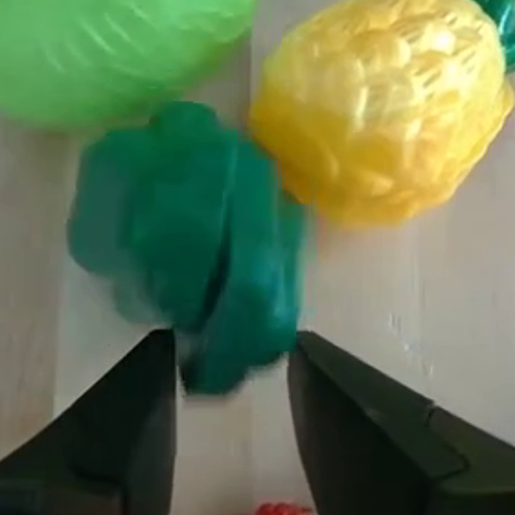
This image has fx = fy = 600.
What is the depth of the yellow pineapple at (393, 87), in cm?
12.3
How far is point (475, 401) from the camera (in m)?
0.144
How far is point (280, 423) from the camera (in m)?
0.140
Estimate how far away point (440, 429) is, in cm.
7.1
